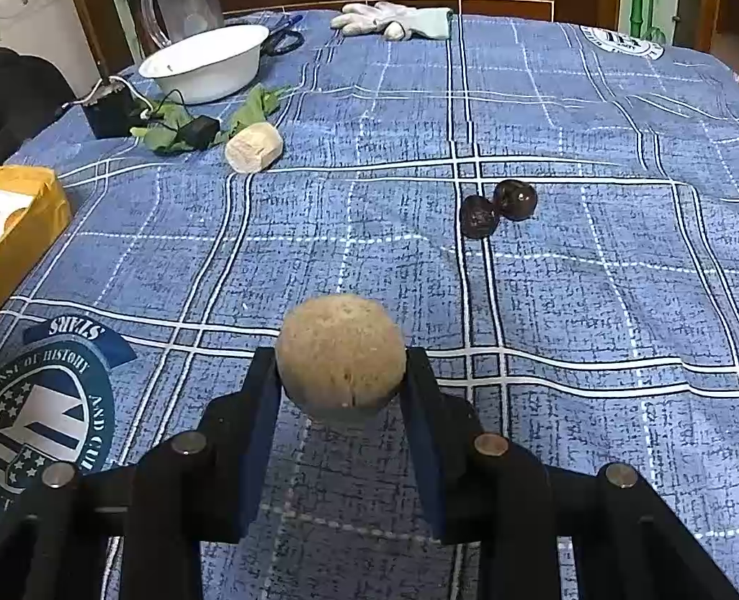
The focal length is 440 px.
please estimate depth for the teal-and-white crest at pixel <44, 423>
188 mm
Calculate the distance from the teal-and-white crest at pixel <44, 423> to the surface at <560, 164>.
366 mm
distance camera the cloth at pixel <595, 294>
216 mm
Tell me which of the surface at <78, 579> and the surface at <472, 364> sits nearer to the lens.
the surface at <78, 579>
